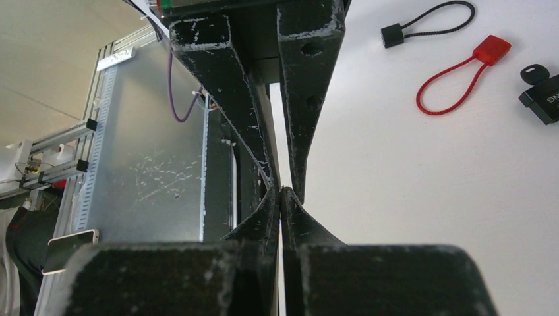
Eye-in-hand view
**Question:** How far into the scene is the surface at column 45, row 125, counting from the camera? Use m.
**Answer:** 1.439 m

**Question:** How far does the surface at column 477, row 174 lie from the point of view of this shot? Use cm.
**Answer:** 36.8 cm

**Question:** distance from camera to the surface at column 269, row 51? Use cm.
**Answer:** 12.2 cm

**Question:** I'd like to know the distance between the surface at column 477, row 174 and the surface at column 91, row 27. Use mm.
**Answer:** 2009 mm

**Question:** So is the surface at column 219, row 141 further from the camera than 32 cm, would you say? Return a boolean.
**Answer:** True

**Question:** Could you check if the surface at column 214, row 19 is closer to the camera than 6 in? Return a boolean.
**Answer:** True

